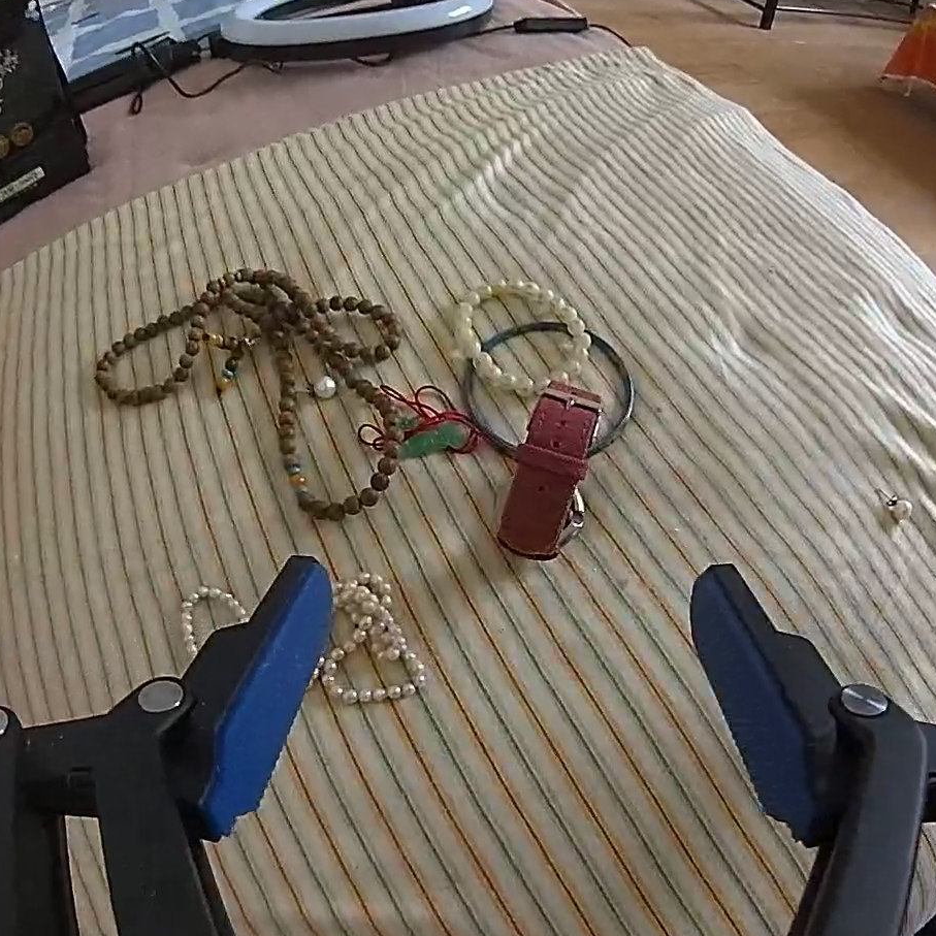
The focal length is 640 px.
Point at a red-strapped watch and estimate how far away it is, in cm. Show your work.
Location: (539, 507)
Opposite edges: (529, 558), (568, 385)
Apparent span = √((568 − 529)² + (558 − 385)²) = 177 px
Actual span ≈ 5.3 cm
Distance from the camera = focal length × actual span ÷ apparent span = 640 × 5.3 ÷ 177 = 19.2 cm
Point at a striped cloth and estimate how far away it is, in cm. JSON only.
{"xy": [539, 847], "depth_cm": 15.7}
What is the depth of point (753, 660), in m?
0.084
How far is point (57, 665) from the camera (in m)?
0.174
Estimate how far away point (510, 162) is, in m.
0.354
